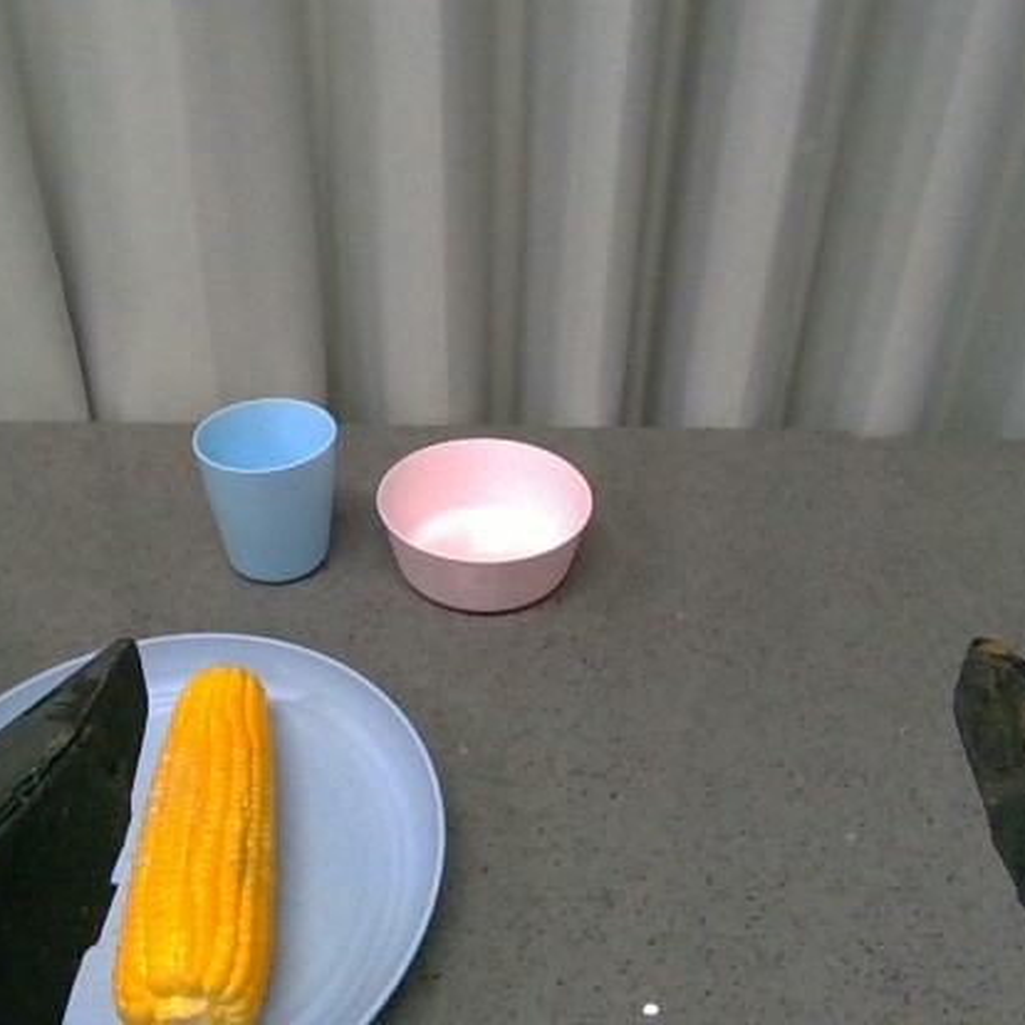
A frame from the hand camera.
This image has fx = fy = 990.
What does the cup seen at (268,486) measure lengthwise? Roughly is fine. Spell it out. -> eleven centimetres
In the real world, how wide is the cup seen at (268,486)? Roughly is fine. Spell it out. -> seven centimetres
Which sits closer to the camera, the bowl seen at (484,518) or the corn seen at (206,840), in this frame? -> the corn
